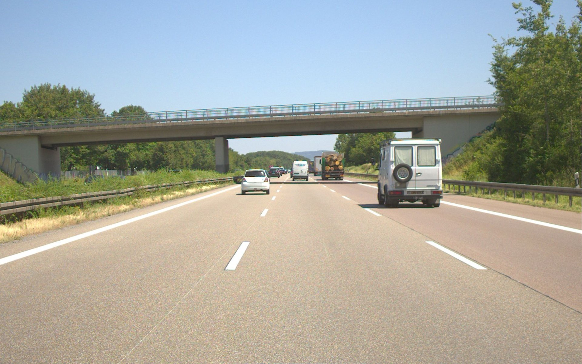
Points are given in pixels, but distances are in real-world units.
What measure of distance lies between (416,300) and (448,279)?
2.26 meters

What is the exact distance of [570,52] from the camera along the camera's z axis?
5508 centimetres

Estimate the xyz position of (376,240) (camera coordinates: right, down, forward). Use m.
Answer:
(1.84, 1.29, 21.83)

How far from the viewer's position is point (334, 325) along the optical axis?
1010 cm

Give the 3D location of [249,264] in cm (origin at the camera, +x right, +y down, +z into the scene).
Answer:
(-62, 137, 1658)

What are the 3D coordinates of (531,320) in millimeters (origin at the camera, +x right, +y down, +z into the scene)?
(2425, 1412, 10389)

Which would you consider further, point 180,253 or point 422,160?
point 422,160

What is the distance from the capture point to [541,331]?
957cm

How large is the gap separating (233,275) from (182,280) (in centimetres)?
88

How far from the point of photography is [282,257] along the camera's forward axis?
17.8 meters

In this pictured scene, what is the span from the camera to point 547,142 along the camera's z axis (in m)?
59.1

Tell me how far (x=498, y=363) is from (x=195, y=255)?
34.0ft

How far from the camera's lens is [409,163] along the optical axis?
38.7 meters

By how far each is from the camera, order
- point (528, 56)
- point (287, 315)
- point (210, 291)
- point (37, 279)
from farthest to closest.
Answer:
point (528, 56) → point (37, 279) → point (210, 291) → point (287, 315)

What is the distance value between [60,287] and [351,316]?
4.56 meters

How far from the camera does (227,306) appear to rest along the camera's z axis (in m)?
11.6

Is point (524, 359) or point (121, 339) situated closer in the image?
point (524, 359)

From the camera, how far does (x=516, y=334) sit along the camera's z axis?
9601 mm

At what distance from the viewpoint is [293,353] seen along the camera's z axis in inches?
344

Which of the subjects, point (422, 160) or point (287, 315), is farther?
point (422, 160)

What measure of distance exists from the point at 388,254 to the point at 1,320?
29.0ft

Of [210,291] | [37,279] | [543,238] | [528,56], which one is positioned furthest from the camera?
[528,56]

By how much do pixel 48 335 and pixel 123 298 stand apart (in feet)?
8.62
